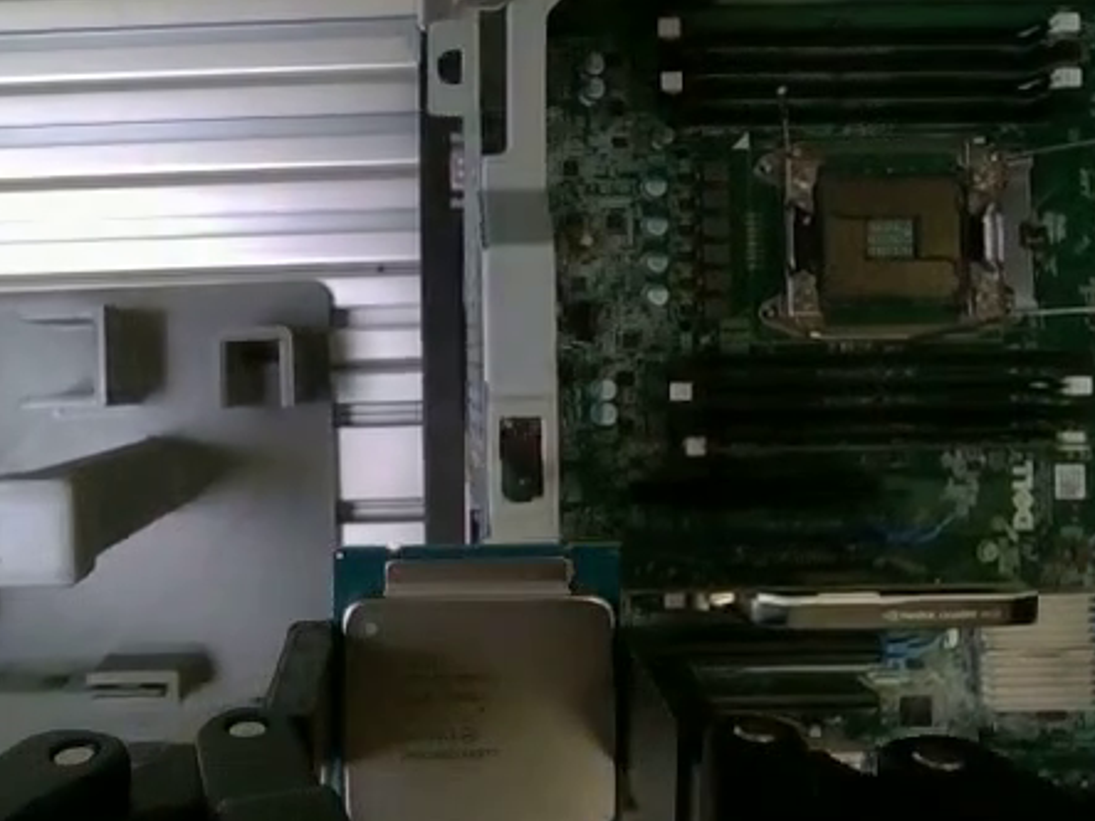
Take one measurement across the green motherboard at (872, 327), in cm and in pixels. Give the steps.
True span ≈ 28.2 cm
Endpoints: (872, 8), (872, 735)
Span in the image = 735 - 8 = 727 px
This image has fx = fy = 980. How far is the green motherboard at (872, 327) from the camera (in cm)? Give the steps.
Depth = focal length · true span / span in the image = 980 · 28.2 / 727 = 38.0 cm
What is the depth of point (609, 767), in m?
0.14
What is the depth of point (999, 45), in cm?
37.3
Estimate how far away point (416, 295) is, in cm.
39.6
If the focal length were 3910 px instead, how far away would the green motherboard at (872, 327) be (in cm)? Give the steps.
Depth = focal length · true span / span in the image = 3910 · 28.2 / 727 = 151.7 cm
